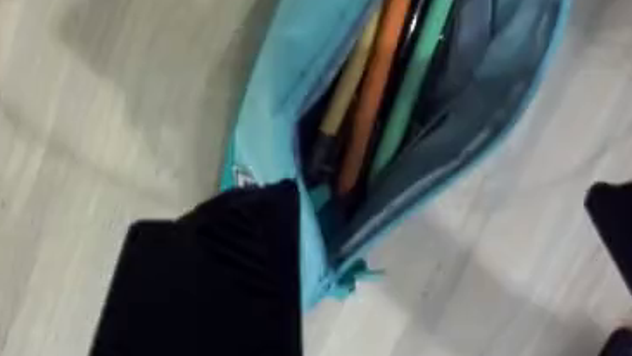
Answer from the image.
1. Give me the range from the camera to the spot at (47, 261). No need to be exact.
Approx. 353 mm
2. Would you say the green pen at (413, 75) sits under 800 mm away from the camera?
Yes
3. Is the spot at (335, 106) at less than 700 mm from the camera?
Yes
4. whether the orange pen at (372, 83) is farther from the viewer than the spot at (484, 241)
No
